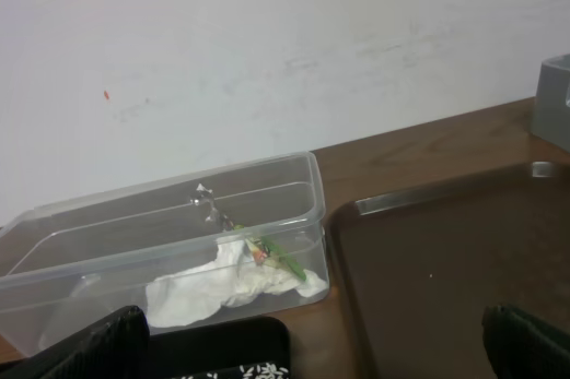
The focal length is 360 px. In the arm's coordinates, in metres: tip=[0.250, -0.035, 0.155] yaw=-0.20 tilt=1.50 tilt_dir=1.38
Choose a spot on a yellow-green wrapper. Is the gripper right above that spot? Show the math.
Yellow-green wrapper: at (275, 253)
Going straight down, the gripper lands: below the image
Offset right in the image ≈ -0.051 m
Offset up in the image ≈ 0.164 m
Image right, in the arm's axes = (cos(yaw), sin(yaw)) = (cos(-0.20), sin(-0.20)) = (0.980, -0.199)
Image up, in the arm's axes = (-sin(yaw), cos(yaw)) = (0.199, 0.980)
Move = offset right × image right + offset up × image up = -0.051 × (0.980, -0.199) + 0.164 × (0.199, 0.980) = (-0.017, 0.171) m
Target = tip + move = (0.250, -0.035) + (-0.017, 0.171) = (0.233, 0.136) m
Distance to move = √((-0.017)² + 0.171²) = 0.172 m
Lined up (within 0.02 m)? 0.172 ≥ 0.02, so no
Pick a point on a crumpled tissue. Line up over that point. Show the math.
Crumpled tissue: at (221, 286)
Going straight down, the gripper lands: below the image
Offset right in the image ≈ -0.104 m
Offset up in the image ≈ 0.162 m
Image right, in the arm's axes = (cos(yaw), sin(yaw)) = (cos(-0.20), sin(-0.20)) = (0.980, -0.199)
Image up, in the arm's axes = (-sin(yaw), cos(yaw)) = (0.199, 0.980)
Move = offset right × image right + offset up × image up = -0.104 × (0.980, -0.199) + 0.162 × (0.199, 0.980) = (-0.070, 0.179) m
Target = tip + move = (0.250, -0.035) + (-0.070, 0.179) = (0.180, 0.144) m
Distance to move = √((-0.070)² + 0.179²) = 0.192 m
Lined up before moving (within 0.02 m)? 0.192 ≥ 0.02, so no
